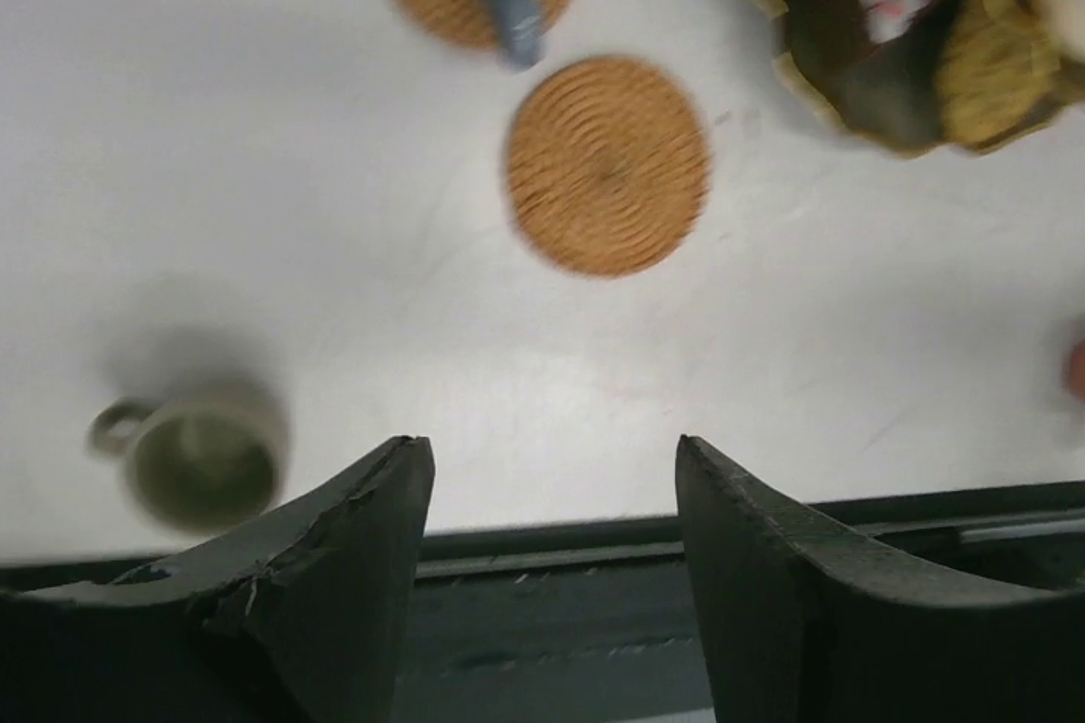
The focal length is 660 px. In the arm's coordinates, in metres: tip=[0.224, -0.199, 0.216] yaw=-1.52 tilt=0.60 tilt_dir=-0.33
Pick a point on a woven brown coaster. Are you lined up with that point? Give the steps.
Woven brown coaster: at (608, 151)
Spot straight below the gripper: (460, 283)
Offset right in the image ≈ 0.075 m
Offset up in the image ≈ 0.063 m
Image right, in the arm's axes = (cos(yaw), sin(yaw)) = (cos(-1.52), sin(-1.52)) = (0.051, -0.999)
Image up, in the arm's axes = (-sin(yaw), cos(yaw)) = (0.999, 0.051)
Move = offset right · image right + offset up · image up = 0.075 · (0.051, -0.999) + 0.063 · (0.999, 0.051) = (0.067, -0.072) m
New position = tip + move = (0.224, -0.199) + (0.067, -0.072) = (0.291, -0.271) m
Distance to move = √(0.067² + (-0.072)²) = 0.098 m
Lined up (within 0.02 m)? 0.098 ≥ 0.02, so no
